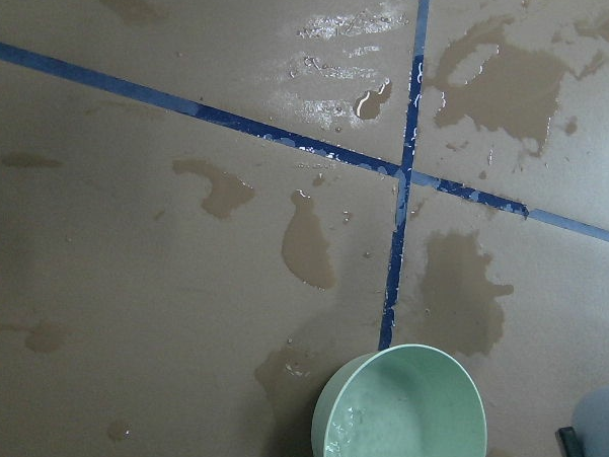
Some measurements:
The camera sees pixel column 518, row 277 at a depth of 15.4 inches.
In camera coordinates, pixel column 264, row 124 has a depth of 12.5 inches.
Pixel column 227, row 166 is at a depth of 12.0 inches.
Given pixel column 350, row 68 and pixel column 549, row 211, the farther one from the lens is pixel column 549, row 211.
